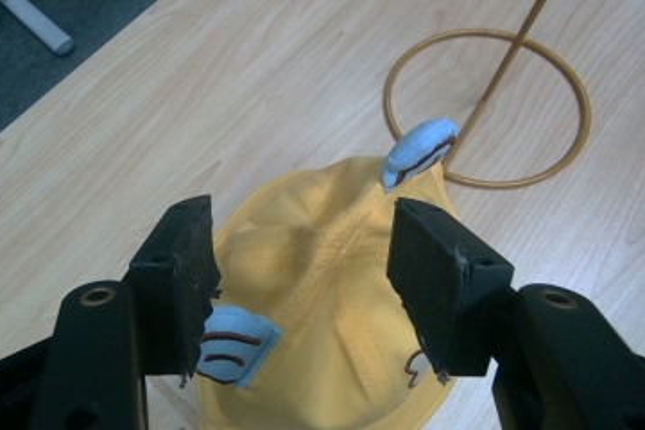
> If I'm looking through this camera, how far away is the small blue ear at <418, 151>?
16 centimetres
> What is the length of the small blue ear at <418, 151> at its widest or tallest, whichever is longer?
4 centimetres
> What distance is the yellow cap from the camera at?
17 centimetres
